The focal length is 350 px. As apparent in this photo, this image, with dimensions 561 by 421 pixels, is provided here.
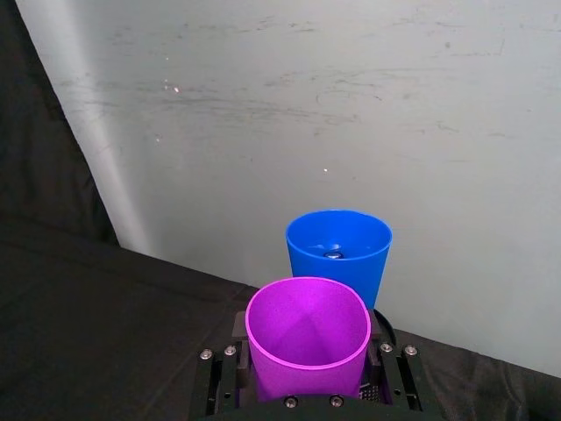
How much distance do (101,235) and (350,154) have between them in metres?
0.655

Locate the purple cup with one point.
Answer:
(308, 338)

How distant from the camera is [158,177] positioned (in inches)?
33.55

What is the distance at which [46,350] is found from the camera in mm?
367

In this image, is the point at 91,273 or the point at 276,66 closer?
the point at 91,273

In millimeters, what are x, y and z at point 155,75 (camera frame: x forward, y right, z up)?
(708, -256, 279)

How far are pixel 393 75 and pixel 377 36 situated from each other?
61 mm

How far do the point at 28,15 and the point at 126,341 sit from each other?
701mm

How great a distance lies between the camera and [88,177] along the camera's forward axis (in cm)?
81.9

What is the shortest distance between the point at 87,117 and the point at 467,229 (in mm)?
875

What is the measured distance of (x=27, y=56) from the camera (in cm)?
67.7

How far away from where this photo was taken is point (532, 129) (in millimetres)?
474

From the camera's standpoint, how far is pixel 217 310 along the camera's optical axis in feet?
1.308

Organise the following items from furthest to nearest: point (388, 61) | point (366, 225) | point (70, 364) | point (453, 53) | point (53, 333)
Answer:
1. point (388, 61)
2. point (453, 53)
3. point (53, 333)
4. point (70, 364)
5. point (366, 225)

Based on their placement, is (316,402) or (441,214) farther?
(441,214)

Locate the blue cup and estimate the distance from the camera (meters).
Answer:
(337, 249), 0.229 meters

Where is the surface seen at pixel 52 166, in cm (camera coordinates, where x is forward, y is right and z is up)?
(76.3, -50.7, 10.0)

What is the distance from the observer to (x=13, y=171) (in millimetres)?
717

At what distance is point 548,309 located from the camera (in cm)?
58.7
